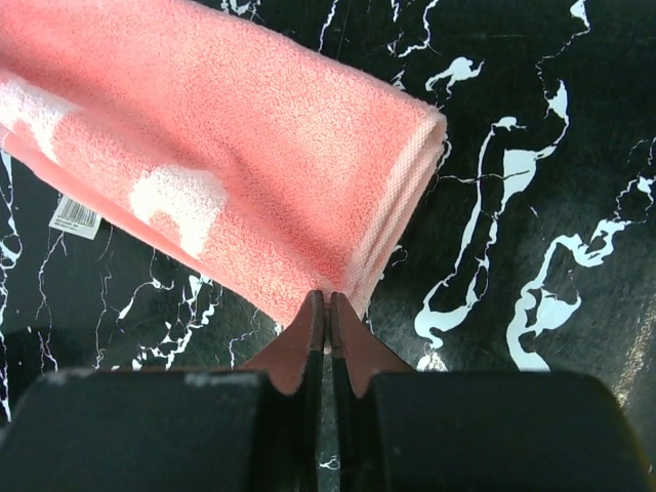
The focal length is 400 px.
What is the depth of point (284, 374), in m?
0.077
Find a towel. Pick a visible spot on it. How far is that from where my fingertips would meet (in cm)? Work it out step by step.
Where the fingertips would meet: at (327, 302), depth: about 14.9 cm
Towel: at (272, 166), depth: about 17.2 cm
Ahead = object depth - fingertip depth = 17.2 - 14.9 = 2.3 cm
Right of the fingertips: about -2.4 cm
Down from the fingertips: about -5.5 cm
Distance = sqrt(ahead^2 + right^2 + down^2) = sqrt(2.3^2 + (-2.4)^2 + (-5.5)^2) = 6.4 cm
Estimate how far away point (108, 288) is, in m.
0.247
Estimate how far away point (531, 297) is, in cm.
17.1
